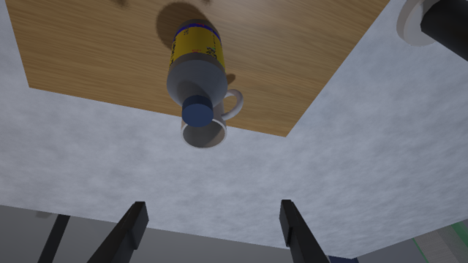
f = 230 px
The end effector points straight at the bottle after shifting 2 centimeters left and 6 centimeters up.
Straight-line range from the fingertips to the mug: 24 centimeters.
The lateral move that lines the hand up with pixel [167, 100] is 10 centimeters left.
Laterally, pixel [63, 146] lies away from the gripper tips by 31 centimeters left.
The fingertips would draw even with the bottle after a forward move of 12 centimeters.
